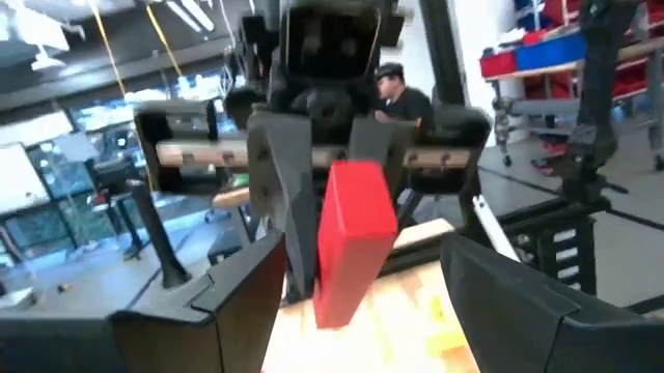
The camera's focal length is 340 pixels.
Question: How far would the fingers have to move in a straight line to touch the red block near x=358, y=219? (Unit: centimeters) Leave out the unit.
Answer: 2.2

